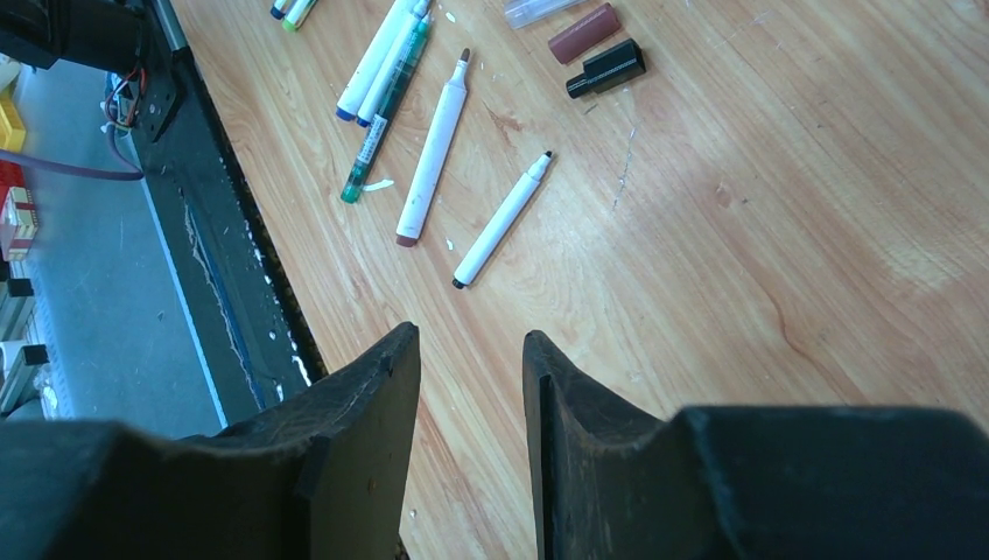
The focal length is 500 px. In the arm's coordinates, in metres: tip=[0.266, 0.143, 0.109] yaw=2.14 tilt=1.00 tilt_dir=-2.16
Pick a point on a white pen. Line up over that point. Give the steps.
White pen: pixel (510, 209)
Spot straight below the gripper: (591, 315)
Gap right in the image ≈ -0.039 m
Gap up in the image ≈ 0.051 m
Image right, in the arm's axes = (cos(yaw), sin(yaw)) = (cos(2.14), sin(2.14)) = (-0.539, 0.842)
Image up, in the arm's axes = (-sin(yaw), cos(yaw)) = (-0.842, -0.539)
Move = gap right × image right + gap up × image up = -0.039 × (-0.539, 0.842) + 0.051 × (-0.842, -0.539) = (-0.022, -0.060) m
Target = tip + move = (0.266, 0.143) + (-0.022, -0.060) = (0.244, 0.083) m
Distance to move = √((-0.022)² + (-0.060)²) = 0.064 m
Already lined up (within 0.02 m)? 0.064 ≥ 0.02, so no
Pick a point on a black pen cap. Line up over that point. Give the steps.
Black pen cap: pixel (616, 64)
Spot straight below the gripper: (591, 315)
Gap right in the image ≈ 0.017 m
Gap up in the image ≈ 0.108 m
Image right, in the arm's axes = (cos(yaw), sin(yaw)) = (cos(2.14), sin(2.14)) = (-0.539, 0.842)
Image up, in the arm's axes = (-sin(yaw), cos(yaw)) = (-0.842, -0.539)
Move = gap right × image right + gap up × image up = 0.017 × (-0.539, 0.842) + 0.108 × (-0.842, -0.539) = (-0.100, -0.044) m
Target = tip + move = (0.266, 0.143) + (-0.100, -0.044) = (0.166, 0.099) m
Distance to move = √((-0.100)² + (-0.044)²) = 0.109 m
Already lined up (within 0.02 m)? 0.109 ≥ 0.02, so no
